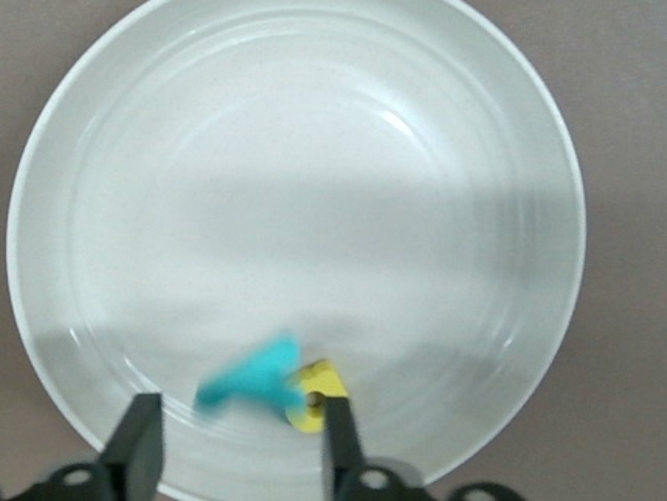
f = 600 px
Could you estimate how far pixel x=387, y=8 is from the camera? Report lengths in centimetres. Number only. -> 19.3
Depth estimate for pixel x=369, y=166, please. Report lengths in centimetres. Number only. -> 21.9
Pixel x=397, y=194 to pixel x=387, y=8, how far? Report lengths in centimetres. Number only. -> 6.6
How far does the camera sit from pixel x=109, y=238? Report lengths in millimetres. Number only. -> 208
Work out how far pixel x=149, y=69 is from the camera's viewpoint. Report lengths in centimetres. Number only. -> 18.7
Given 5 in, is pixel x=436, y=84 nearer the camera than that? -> No
